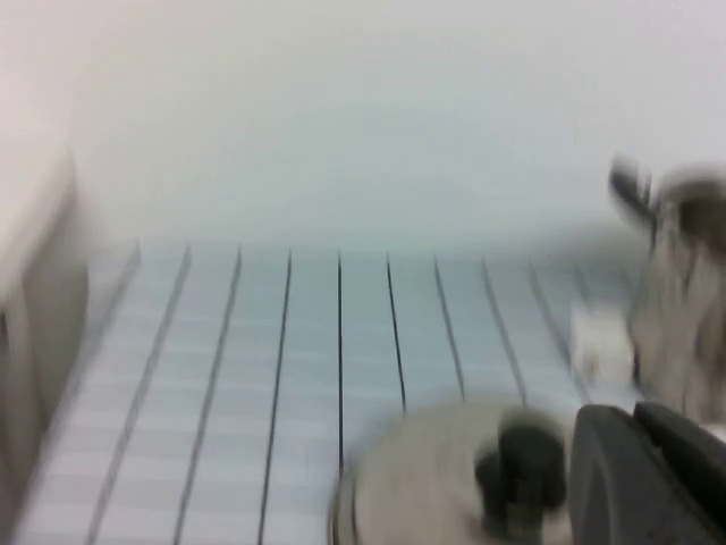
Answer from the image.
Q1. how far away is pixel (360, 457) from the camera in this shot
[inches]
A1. 18.9 inches

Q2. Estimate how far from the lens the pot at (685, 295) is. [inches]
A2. 20.7 inches

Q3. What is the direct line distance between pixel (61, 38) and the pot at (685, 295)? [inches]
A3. 22.0 inches

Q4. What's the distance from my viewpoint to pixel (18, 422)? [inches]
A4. 27.7 inches

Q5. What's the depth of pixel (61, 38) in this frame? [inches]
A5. 23.6 inches

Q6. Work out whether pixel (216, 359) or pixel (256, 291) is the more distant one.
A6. pixel (256, 291)

